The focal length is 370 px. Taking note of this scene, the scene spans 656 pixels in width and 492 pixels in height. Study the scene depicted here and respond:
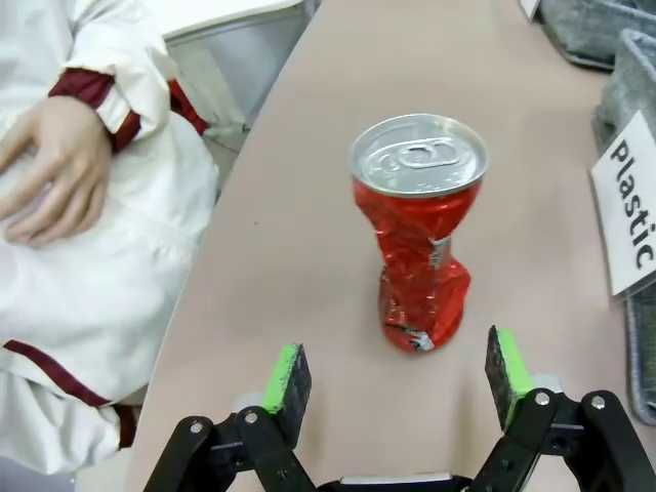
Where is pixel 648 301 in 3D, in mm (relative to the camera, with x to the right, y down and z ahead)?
(205, 32, 173)

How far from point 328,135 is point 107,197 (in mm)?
207

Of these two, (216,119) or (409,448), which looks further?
(216,119)

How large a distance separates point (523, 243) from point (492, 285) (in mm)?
40

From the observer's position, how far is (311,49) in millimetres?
422

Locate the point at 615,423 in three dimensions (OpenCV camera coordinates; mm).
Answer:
(76, 46, 69)

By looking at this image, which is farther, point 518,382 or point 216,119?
point 216,119

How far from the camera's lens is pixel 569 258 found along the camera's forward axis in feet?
0.714

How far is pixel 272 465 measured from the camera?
79 mm

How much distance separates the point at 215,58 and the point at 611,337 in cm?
176.4

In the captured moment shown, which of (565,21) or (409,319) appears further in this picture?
(565,21)

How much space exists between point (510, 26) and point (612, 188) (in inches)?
11.55

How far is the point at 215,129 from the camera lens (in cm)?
186.3

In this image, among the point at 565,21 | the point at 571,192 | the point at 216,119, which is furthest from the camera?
the point at 216,119

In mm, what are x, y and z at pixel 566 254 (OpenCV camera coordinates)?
(164, 2, 220)

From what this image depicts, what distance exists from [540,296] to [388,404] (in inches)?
4.64

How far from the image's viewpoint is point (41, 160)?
206 mm

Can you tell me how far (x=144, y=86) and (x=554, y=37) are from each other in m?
0.449

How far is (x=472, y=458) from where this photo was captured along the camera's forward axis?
174mm

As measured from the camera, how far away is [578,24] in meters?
0.269

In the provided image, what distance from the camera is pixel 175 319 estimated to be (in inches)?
10.59

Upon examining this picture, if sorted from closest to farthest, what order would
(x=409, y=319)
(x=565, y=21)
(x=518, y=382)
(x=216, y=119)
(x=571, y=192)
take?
(x=518, y=382)
(x=409, y=319)
(x=571, y=192)
(x=565, y=21)
(x=216, y=119)

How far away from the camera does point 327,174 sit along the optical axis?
0.305m
